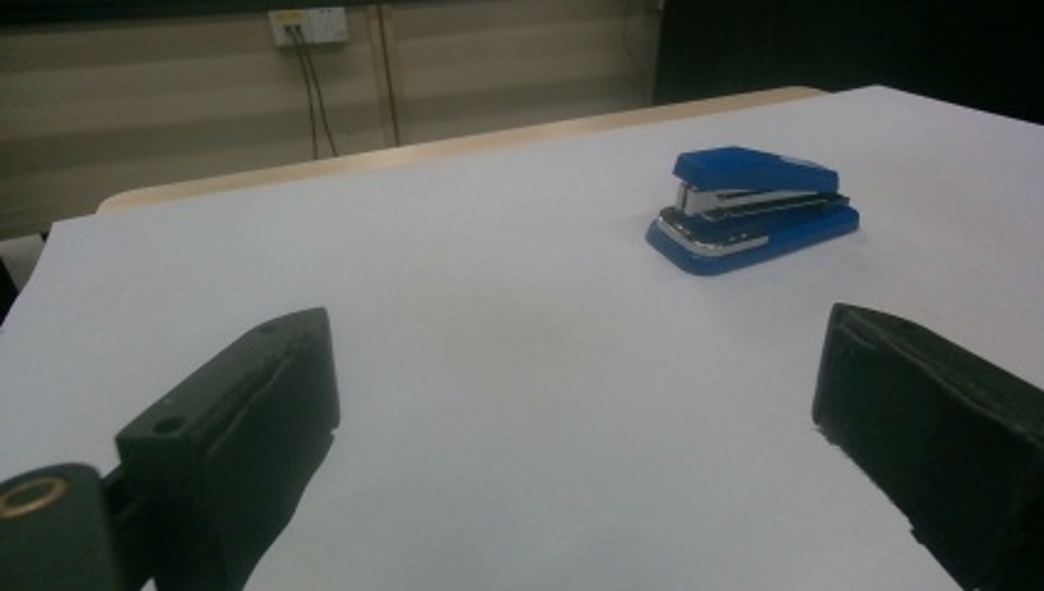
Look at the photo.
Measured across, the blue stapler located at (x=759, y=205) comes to 6.7 centimetres.
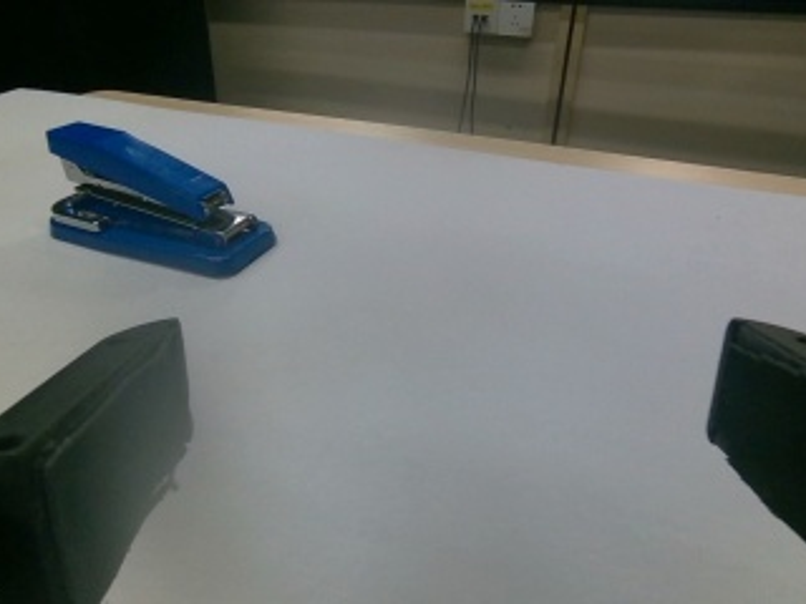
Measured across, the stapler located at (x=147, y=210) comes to 5.6 centimetres.
